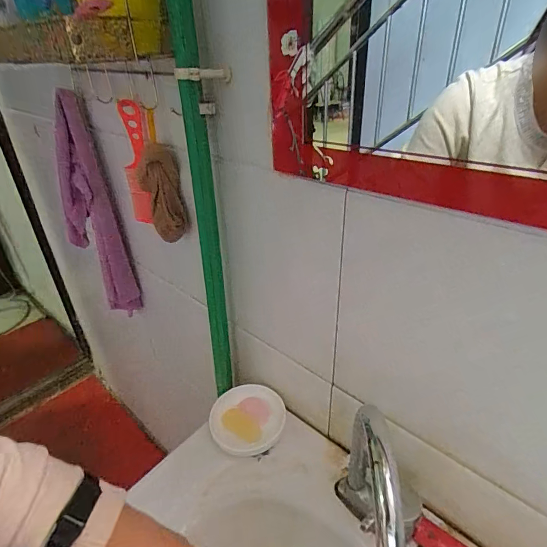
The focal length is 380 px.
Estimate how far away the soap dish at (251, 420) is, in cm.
64.5
